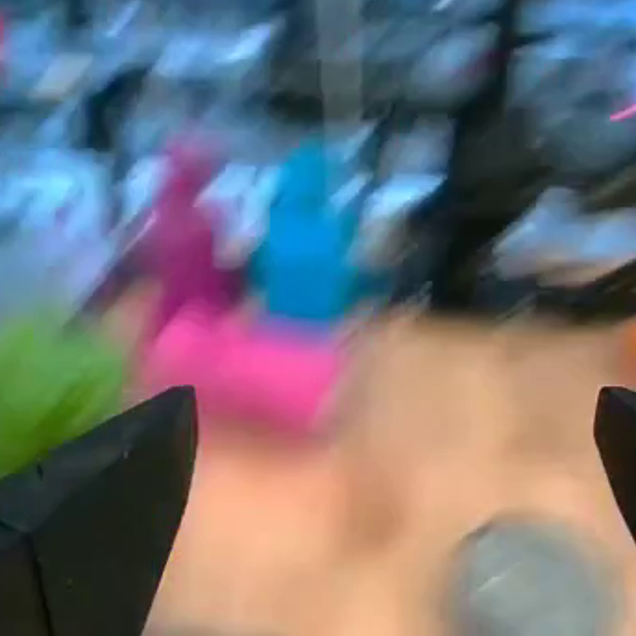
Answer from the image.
From the viewpoint of this photo, the pink bottle at x=261, y=370 is 0.449 metres away.
The object referred to as the pink bottle at x=261, y=370 is roughly 0.153 metres long.
